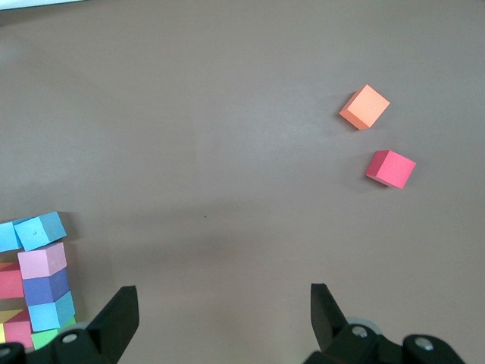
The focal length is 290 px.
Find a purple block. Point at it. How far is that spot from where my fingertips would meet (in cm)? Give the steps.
Where the fingertips would meet: pixel (225, 290), depth ~ 16.4 cm
Purple block: pixel (46, 290), depth ~ 63.2 cm
Forward = object depth - fingertip depth = 63.2 - 16.4 = 46.8 cm
Right of the fingertips ~ -41.9 cm
Down from the fingertips ~ 17.3 cm
Distance = sqrt(forward**2 + right**2 + down**2) = sqrt(46.8**2 + (-41.9)**2 + 17.3**2) = 65.2 cm
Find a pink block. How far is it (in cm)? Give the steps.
Pixel: (389, 168)
Edge pixels: (373, 160), (408, 177)
Apparent size = sqrt((408 - 373)**2 + (177 - 160)**2) = 39 px
Physical size ~ 7.8 cm
Distance = focal length * physical size / apparent size = 290 * 7.8 / 39 = 58.0 cm
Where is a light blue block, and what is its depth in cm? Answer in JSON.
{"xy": [9, 238], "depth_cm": 60.5}
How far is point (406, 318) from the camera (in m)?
0.681
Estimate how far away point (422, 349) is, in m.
0.093
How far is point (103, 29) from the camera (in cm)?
64.2
